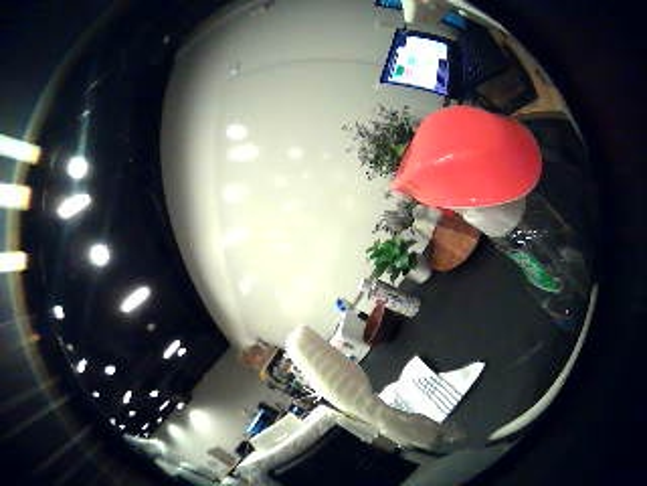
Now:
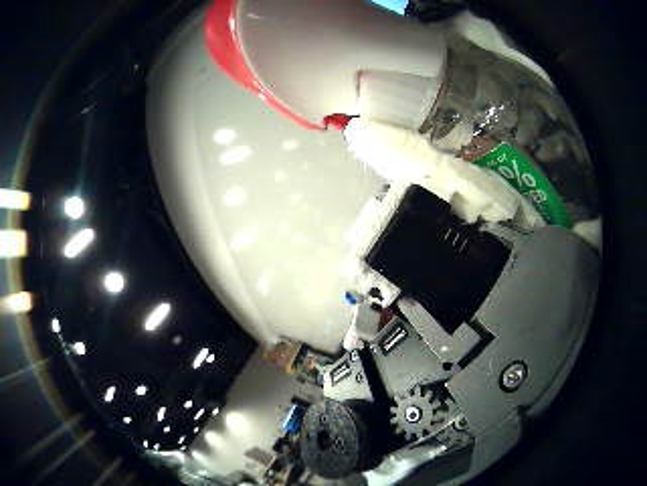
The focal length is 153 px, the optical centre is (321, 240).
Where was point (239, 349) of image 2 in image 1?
[211, 347]
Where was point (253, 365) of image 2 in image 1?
[224, 365]
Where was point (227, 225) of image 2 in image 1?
[227, 221]
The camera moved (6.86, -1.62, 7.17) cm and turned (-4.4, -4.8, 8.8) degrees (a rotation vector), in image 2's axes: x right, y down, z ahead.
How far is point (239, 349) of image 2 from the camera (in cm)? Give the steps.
Match in image 1: (211, 347)
Lens distortion: too large to triangulate
Depth ≈ 441.6 cm
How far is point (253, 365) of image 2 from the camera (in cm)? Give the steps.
Match in image 1: (224, 365)
Lens distortion: too large to triangulate
Depth ≈ 456.1 cm
